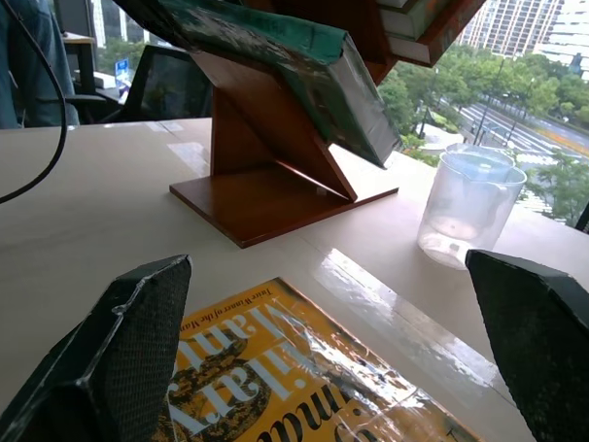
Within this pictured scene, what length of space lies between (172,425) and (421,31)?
387 mm

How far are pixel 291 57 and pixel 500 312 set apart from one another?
240 mm

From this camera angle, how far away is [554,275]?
75 millimetres

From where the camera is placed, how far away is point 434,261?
15.68 inches

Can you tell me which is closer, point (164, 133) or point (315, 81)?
point (315, 81)

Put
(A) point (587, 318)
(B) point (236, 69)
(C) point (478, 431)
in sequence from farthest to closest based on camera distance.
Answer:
(B) point (236, 69) → (C) point (478, 431) → (A) point (587, 318)

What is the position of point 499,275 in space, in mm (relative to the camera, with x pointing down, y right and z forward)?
(13, 47, 87)

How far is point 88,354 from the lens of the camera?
0.195ft

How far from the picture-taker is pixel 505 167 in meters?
0.379

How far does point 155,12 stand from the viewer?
1.129 ft

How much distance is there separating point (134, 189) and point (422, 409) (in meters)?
0.397

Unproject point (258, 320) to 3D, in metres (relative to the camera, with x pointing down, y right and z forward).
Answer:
(0.070, -0.025, 0.268)

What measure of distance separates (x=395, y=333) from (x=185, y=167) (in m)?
0.380

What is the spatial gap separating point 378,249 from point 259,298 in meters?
0.171

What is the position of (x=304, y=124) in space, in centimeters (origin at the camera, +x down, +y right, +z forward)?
(-9.7, 1.1, 38.2)

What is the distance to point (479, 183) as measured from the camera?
351mm

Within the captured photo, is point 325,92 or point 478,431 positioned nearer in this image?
point 478,431

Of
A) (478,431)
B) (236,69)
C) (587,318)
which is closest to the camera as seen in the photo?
(587,318)

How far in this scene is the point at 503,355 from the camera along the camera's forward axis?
8.3 centimetres

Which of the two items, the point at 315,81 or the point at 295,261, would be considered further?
the point at 295,261

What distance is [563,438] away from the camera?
0.065 metres

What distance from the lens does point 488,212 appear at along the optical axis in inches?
14.13

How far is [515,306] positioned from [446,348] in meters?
0.235
